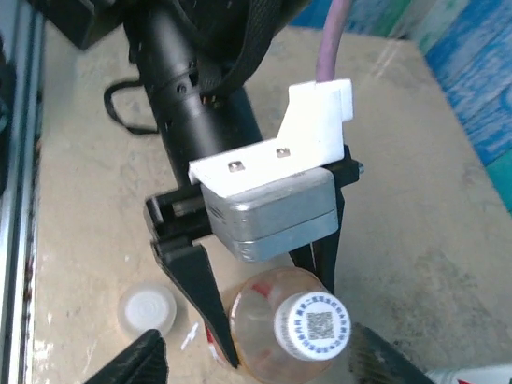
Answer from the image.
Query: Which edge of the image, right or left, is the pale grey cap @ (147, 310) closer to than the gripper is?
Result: left
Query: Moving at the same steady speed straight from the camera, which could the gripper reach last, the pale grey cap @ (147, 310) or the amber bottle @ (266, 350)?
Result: the pale grey cap
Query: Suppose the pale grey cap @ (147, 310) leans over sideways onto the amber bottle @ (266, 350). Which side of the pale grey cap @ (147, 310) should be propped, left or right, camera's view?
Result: right
